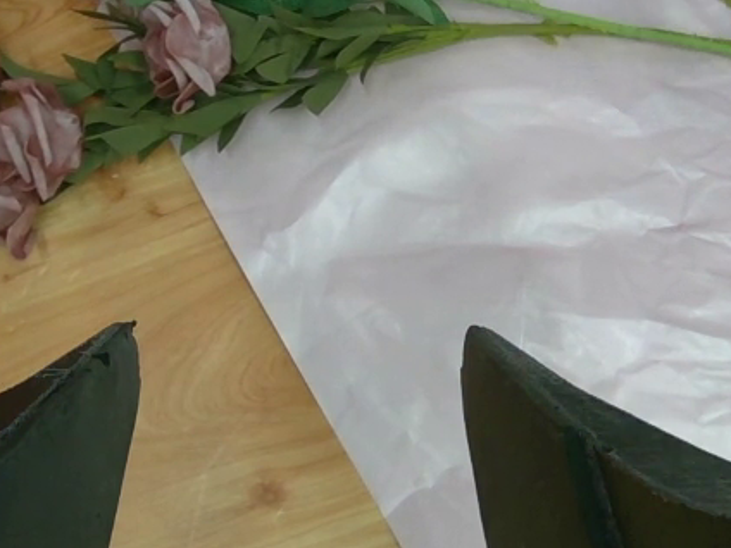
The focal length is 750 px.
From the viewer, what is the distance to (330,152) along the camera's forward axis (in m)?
0.355

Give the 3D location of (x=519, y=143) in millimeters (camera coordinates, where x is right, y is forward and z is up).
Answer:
(73, 363, 63)

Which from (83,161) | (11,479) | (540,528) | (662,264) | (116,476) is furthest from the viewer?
(662,264)

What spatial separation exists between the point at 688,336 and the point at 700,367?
0.047 feet

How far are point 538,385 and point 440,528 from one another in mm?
240

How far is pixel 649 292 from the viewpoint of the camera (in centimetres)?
35.3

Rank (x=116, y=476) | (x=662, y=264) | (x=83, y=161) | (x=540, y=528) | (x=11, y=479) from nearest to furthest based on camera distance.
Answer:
(x=11, y=479) < (x=540, y=528) < (x=116, y=476) < (x=83, y=161) < (x=662, y=264)

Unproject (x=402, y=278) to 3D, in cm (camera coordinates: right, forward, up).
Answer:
(1.7, 35.0, -0.2)

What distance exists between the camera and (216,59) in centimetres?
30.7

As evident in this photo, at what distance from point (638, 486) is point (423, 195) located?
28.6 centimetres

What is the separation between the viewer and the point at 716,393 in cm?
34.2

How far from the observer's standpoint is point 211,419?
13.16 inches

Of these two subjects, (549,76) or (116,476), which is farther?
(549,76)

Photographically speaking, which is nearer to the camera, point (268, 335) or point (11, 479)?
point (11, 479)

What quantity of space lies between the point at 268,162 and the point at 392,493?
0.162 m

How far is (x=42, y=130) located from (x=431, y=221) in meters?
0.177

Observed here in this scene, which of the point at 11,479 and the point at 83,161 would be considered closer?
the point at 11,479

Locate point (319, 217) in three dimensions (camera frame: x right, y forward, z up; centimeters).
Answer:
(-2.2, 35.1, 2.6)

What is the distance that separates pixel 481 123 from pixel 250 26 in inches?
4.68

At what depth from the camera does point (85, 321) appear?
33.7 cm

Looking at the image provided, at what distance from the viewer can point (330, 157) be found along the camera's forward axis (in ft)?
1.165

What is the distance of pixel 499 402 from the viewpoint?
122mm

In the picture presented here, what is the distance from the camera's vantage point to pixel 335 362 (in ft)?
1.120
